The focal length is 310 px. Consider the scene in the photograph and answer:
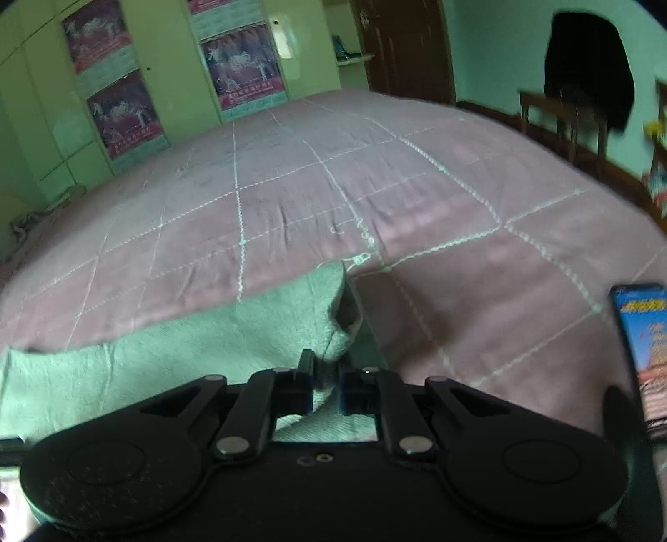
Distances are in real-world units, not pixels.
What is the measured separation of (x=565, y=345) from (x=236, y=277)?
34.1cm

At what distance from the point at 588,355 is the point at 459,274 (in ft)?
0.47

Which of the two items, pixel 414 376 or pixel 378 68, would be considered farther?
pixel 378 68

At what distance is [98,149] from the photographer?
4.525ft

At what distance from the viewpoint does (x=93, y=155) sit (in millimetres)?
1383

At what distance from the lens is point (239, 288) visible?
0.34 m

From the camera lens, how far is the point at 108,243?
1.724ft

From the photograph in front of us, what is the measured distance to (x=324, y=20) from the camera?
1383 millimetres

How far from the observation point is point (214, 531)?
0.115 ft

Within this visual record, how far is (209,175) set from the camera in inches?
24.19

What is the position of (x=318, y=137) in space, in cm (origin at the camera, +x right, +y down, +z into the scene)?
(-3.0, -32.8, 62.2)

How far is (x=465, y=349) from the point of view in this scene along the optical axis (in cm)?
21.7

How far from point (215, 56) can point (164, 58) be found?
0.30 m

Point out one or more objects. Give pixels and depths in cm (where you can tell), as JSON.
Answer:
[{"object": "pants", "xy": [217, 346], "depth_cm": 26.4}, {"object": "dark garment", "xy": [588, 70]}, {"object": "phone", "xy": [642, 333]}]

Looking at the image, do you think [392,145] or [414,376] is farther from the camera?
[392,145]

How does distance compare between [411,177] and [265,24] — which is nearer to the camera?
[411,177]

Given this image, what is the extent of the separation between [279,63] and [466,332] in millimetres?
1938

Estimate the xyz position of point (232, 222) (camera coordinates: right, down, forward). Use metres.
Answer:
(-0.149, -0.097, 0.442)
